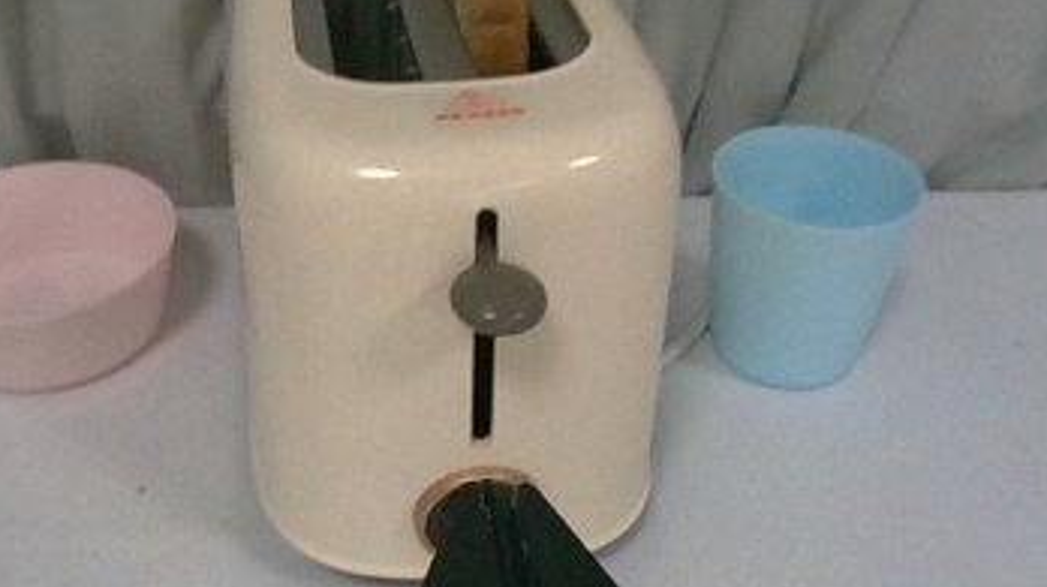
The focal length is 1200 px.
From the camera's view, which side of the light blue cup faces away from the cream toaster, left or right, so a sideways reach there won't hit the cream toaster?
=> right
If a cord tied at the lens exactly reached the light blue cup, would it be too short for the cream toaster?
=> no
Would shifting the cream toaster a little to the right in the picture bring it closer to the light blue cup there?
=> yes
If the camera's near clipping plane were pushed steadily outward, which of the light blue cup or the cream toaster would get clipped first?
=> the cream toaster
